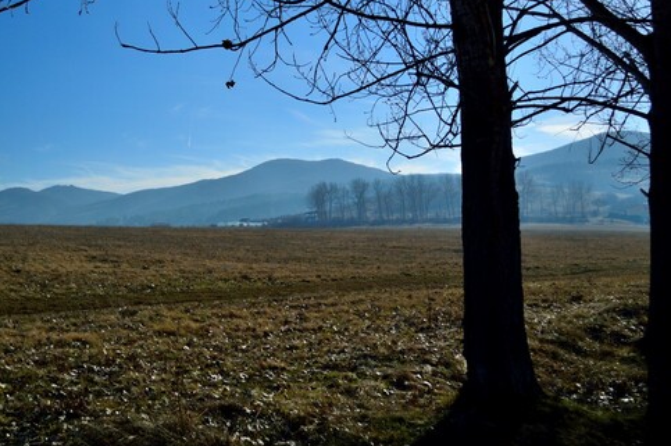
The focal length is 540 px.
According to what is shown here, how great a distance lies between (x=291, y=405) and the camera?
790 centimetres

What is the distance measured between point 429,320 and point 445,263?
28.1 m

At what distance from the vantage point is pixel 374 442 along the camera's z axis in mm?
6709

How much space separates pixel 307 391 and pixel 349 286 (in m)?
19.6

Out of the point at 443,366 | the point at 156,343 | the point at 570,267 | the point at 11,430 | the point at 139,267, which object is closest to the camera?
the point at 11,430

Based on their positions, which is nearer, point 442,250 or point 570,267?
point 570,267

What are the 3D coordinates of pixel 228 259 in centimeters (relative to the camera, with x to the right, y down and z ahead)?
(-836, 282, 4176)

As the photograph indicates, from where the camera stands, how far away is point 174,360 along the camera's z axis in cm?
1136

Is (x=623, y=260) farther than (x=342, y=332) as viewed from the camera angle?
Yes

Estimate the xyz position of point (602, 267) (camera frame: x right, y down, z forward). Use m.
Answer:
(21.19, 3.52, 43.61)

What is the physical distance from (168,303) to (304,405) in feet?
48.2

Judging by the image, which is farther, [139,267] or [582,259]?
[582,259]

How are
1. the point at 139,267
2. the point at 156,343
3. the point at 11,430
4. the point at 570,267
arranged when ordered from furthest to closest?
the point at 570,267, the point at 139,267, the point at 156,343, the point at 11,430

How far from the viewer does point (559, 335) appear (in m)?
13.5

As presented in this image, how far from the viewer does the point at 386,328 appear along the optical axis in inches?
619

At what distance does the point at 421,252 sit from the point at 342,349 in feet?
149

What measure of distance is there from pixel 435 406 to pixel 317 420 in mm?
1854

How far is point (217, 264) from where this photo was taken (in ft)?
119

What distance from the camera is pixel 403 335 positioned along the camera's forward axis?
569 inches

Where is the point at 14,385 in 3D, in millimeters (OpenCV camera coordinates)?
(-5438, 2755, 9010)

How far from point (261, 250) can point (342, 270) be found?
17.8 meters

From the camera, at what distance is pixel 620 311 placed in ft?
53.8

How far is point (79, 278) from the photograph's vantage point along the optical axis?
2642cm
